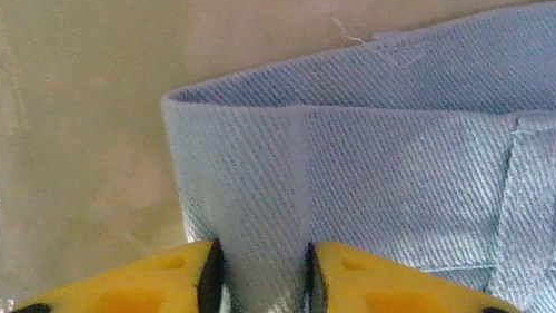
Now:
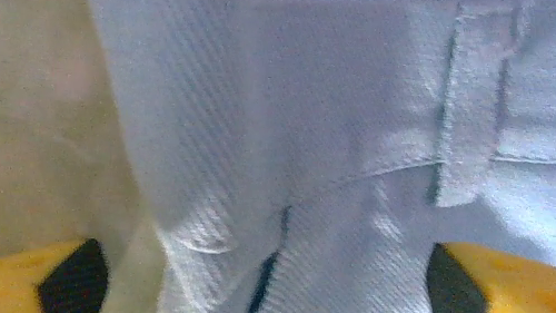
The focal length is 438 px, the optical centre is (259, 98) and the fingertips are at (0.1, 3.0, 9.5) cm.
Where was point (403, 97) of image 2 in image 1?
[456, 203]
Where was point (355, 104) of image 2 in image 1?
[407, 206]
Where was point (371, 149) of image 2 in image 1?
[421, 250]
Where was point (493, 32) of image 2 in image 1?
[550, 147]
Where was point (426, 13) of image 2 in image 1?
[483, 127]
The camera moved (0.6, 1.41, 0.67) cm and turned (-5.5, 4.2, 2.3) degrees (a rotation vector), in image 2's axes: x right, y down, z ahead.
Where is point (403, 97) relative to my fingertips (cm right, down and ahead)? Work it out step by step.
Same point in image 1: (456, 203)
Lens distortion: small
Corrected for the turn = (456, 203) rotated by (5.5, -4.2, -2.3) degrees = (419, 150)
Shift in y = 150 - 97 = 53 px
Pixels from centre = 150 - 98 = 52 px
Depth = (focal length · move down - pixels from centre · move ahead) / shift = (438 · 1.41 - 52 · 0.67) / 53 = (617.58 - 34.84) / 53 = 582.74 / 53 = 11.0 cm
Right of the camera = (x - centre x) · depth / focal length = (403 - 259) · 11.0 / 438 = 3.6 cm
Down from the camera = (y - centre y) · depth / focal length = (97 - 98) · 11.0 / 438 = 0.0 cm
Offset = (right, down, depth) - fingertips = (3.6, 0.0, 11.0) - (0.1, 3.0, 9.5) = (3.5, -3.0, 1.5) cm
Between the fingers? no
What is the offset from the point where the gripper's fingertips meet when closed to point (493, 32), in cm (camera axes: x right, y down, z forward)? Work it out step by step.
Same point in image 1: (550, 147)
Lens distortion: small
Corrected for the turn = (550, 147) rotated by (5.5, -4.2, -2.3) degrees = (505, 93)
Shift in y = 93 - 32 = 61 px
Pixels from centre = 93 - 98 = -5 px
Depth = (focal length · move down - pixels from centre · move ahead) / shift = (438 · 1.41 - (-5) · 0.67) / 61 = (617.58 - (-3.35)) / 61 = 620.93 / 61 = 10.2 cm
Right of the camera = (x - centre x) · depth / focal length = (493 - 259) · 10.2 / 438 = 5.4 cm
Down from the camera = (y - centre y) · depth / focal length = (32 - 98) · 10.2 / 438 = -1.5 cm
Offset = (right, down, depth) - fingertips = (5.4, -1.5, 10.2) - (0.1, 3.0, 9.5) = (5.3, -4.5, 0.7) cm
Between the fingers? no
